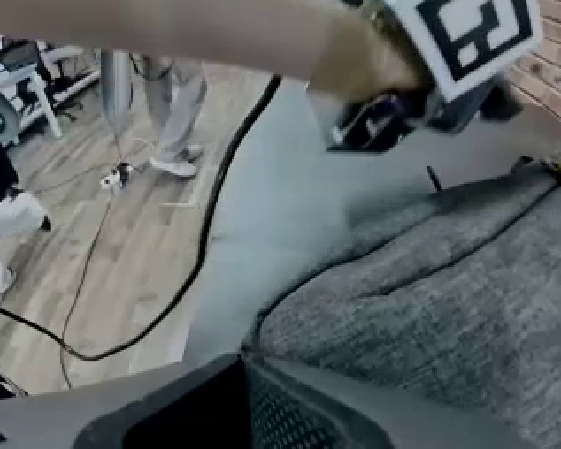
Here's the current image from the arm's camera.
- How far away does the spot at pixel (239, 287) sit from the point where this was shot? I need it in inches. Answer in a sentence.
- The depth is 7.7 inches.
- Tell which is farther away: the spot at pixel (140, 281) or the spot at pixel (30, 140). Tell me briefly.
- the spot at pixel (30, 140)
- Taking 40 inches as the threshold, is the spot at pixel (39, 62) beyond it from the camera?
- yes
